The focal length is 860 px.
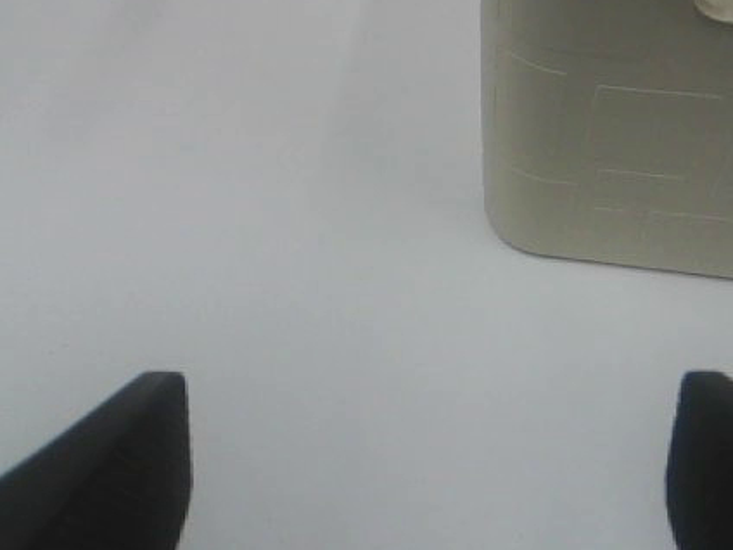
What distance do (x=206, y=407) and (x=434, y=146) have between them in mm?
185

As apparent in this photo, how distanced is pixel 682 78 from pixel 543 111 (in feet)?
0.18

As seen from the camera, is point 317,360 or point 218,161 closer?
point 317,360

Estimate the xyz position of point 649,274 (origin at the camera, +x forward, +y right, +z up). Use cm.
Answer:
(41.4, 13.8, 0.0)

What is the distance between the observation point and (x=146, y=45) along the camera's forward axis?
525 mm

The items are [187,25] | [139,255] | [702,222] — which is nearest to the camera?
[702,222]

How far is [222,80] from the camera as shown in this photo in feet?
1.66

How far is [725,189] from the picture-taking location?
1.159ft

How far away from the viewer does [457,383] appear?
38.7 cm

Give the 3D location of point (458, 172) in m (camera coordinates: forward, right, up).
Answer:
(0.458, 0.049, 0.055)

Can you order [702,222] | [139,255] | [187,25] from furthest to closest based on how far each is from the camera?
[187,25] > [139,255] > [702,222]

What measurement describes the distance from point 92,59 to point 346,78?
0.496 ft

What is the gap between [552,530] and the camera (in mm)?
348

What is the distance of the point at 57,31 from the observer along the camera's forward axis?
535 millimetres

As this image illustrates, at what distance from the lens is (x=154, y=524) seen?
0.11 meters

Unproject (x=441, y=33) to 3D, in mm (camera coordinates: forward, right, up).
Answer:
(523, 46, 149)

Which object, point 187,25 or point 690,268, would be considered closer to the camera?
point 690,268

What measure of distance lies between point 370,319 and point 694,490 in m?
0.30

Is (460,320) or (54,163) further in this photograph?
(54,163)

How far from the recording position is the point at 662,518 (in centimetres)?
34.8

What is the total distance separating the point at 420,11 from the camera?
53.5 cm

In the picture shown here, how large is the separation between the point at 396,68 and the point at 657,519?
28.8cm

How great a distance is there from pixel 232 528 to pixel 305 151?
20.3 cm
